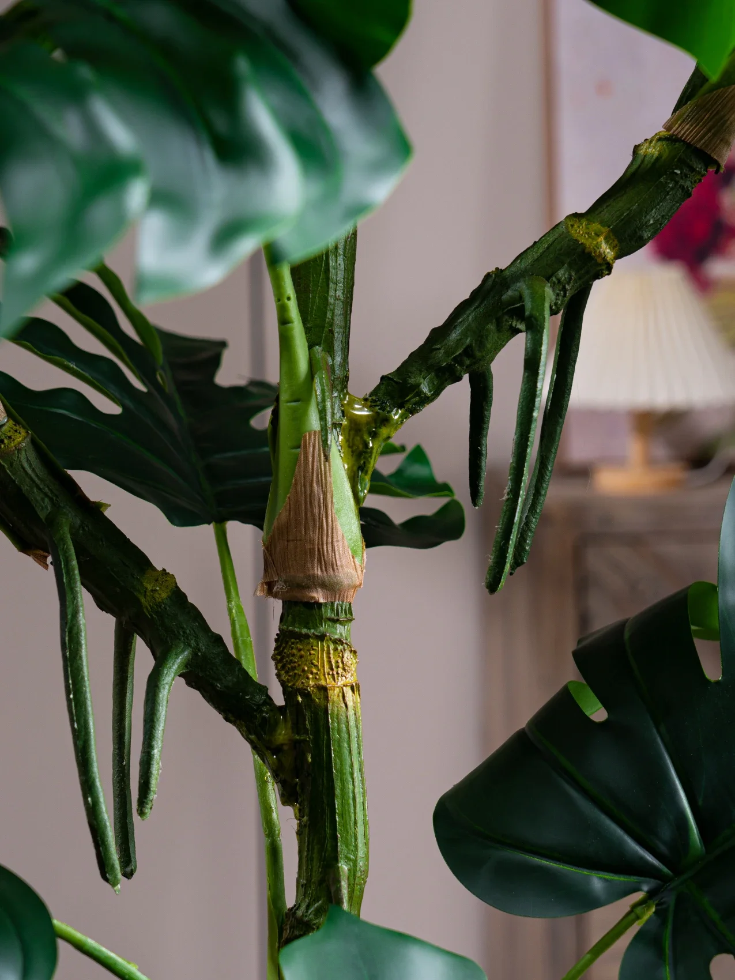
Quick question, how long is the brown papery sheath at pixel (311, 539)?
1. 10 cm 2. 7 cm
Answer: 2
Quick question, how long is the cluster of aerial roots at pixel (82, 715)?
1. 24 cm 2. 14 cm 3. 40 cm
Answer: 2
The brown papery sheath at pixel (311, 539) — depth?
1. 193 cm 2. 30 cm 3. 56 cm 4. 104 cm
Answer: 3
